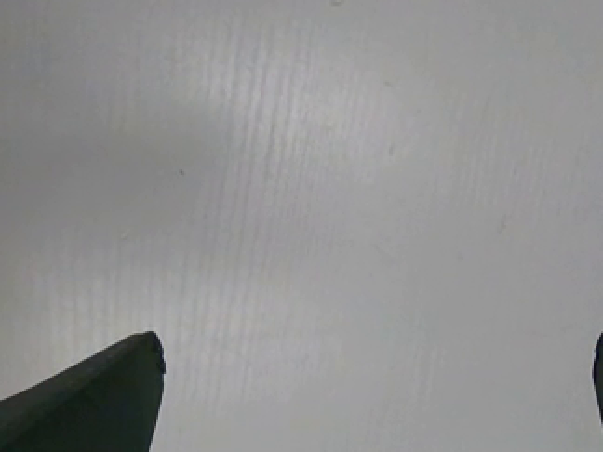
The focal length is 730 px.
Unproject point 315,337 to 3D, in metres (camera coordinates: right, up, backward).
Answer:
(0.006, -0.046, -0.295)

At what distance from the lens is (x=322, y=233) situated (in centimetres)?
28.4

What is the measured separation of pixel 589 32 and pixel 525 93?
0.038 metres

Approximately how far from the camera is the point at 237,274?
27.7 centimetres

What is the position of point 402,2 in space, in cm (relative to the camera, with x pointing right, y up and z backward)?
(3.7, 8.2, -27.1)

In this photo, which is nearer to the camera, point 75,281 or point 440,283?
point 75,281

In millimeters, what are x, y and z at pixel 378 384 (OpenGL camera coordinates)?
(33, -69, -311)

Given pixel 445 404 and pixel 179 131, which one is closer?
pixel 179 131

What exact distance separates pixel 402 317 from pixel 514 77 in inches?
4.30

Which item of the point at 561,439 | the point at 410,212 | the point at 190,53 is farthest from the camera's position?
the point at 561,439

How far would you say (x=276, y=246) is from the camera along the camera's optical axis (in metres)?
0.280

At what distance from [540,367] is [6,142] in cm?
24.7

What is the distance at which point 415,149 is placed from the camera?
28.8 centimetres

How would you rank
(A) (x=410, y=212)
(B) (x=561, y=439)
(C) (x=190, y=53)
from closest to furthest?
(C) (x=190, y=53)
(A) (x=410, y=212)
(B) (x=561, y=439)

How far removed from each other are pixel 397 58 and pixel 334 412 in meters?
0.147

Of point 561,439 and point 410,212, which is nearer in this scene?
point 410,212

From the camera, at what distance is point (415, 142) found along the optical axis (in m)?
0.287

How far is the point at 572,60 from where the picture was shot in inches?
11.78

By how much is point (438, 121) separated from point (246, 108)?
77mm

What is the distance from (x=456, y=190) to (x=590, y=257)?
0.276 feet

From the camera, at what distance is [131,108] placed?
0.251 m

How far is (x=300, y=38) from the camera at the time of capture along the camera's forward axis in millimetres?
262

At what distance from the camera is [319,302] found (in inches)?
11.46
